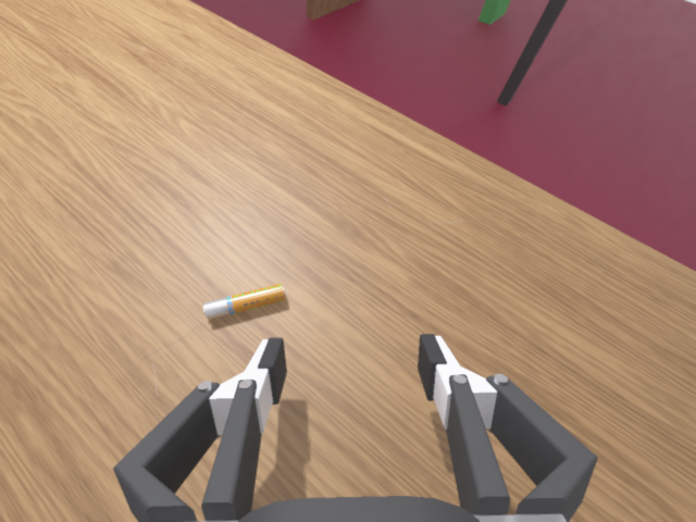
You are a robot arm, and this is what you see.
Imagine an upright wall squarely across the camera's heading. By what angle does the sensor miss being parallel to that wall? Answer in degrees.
59
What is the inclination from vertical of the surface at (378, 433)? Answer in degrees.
90
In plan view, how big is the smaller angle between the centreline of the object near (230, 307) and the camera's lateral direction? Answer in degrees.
19
